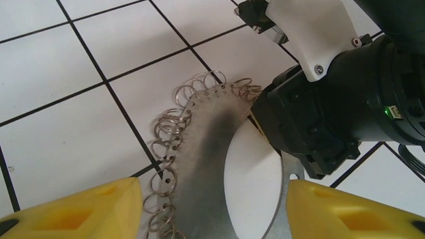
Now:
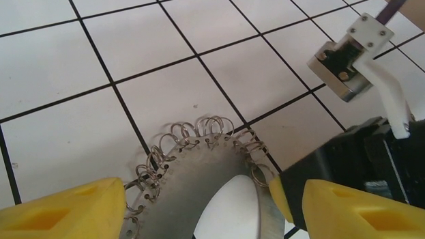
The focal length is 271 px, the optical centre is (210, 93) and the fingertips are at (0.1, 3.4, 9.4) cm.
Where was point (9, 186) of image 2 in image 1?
[6, 190]
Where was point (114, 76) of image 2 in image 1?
[107, 74]
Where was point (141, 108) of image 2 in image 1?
[135, 103]
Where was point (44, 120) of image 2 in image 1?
[39, 122]
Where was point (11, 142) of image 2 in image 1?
[7, 146]
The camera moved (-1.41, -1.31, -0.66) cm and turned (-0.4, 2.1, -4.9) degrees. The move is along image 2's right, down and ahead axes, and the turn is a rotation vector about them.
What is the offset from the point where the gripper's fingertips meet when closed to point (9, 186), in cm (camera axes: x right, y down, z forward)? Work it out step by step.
Same point in image 1: (6, 190)
Lens distortion: small
Without the rotation = (6, 190) rotated by (0.4, -2.1, 4.9) degrees = (-17, 172)
Parallax in x = -17 - 9 = -26 px
Pixels from centre = -17 - 210 = -227 px
Depth = (focal length * move right - pixels from centre * move ahead) / parallax = (271 * (-1.41) - (-227) * (-0.66)) / (-26) = (-382.11 - 149.82) / (-26) = -531.93 / (-26) = 20.5 cm
Right of the camera: about -15.4 cm
Down from the camera: about 7.1 cm
Offset = (right, down, depth) - fingertips = (-15.4, 7.1, 20.5) - (0.1, 3.4, 9.4) = (-15.5, 3.7, 11.1) cm
Between the fingers? no
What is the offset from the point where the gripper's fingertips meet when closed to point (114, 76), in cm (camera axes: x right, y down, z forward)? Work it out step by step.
Same point in image 1: (107, 74)
Lens distortion: small
Without the rotation = (107, 74) rotated by (0.4, -2.1, 4.9) degrees = (98, 63)
Parallax in x = 98 - 114 = -16 px
Pixels from centre = 98 - 210 = -112 px
Depth = (focal length * move right - pixels from centre * move ahead) / parallax = (271 * (-1.41) - (-112) * (-0.66)) / (-16) = (-382.11 - 73.92) / (-16) = -456.03 / (-16) = 28.5 cm
Right of the camera = (x - centre x) * depth / focal length = (114 - 210) * 28.5 / 271 = -10.1 cm
Down from the camera = (y - centre y) * depth / focal length = (76 - 93) * 28.5 / 271 = -1.8 cm
Offset = (right, down, depth) - fingertips = (-10.1, -1.8, 28.5) - (0.1, 3.4, 9.4) = (-10.2, -5.2, 19.1) cm
Between the fingers? no
